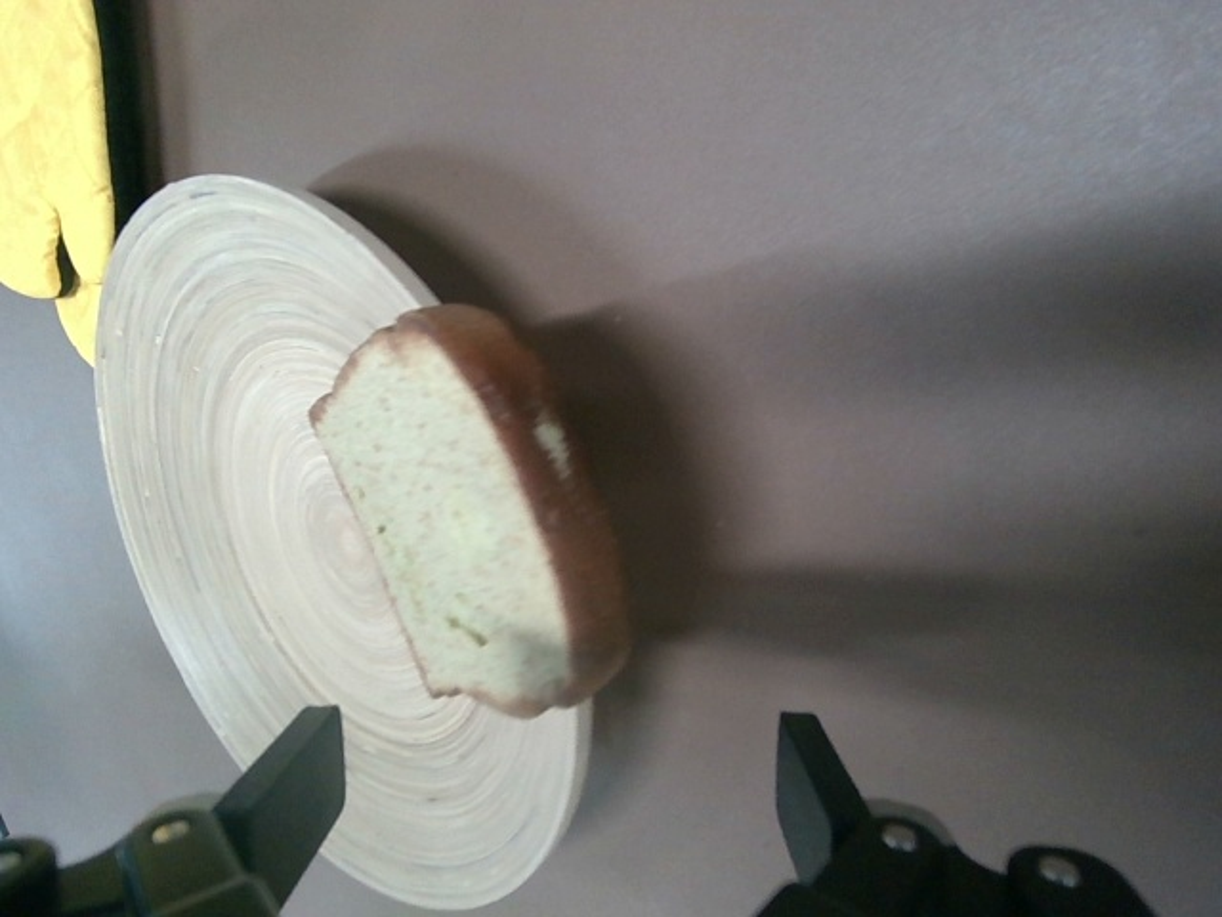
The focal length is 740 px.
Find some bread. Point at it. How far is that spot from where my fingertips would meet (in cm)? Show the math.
Where the fingertips would meet: at (567, 730), depth ≈ 16.4 cm
Bread: at (476, 554), depth ≈ 19.0 cm
Ahead = object depth − fingertip depth = 19.0 − 16.4 = 2.6 cm
Right of the fingertips ≈ -2.5 cm
Down from the fingertips ≈ -3.6 cm
Straight-line distance = √(ahead² + right² + down²) = √(2.6² + (-2.5)² + (-3.6)²) = 5.1 cm
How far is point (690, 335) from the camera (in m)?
0.21
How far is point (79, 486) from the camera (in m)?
0.53
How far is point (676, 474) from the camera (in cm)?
22.4
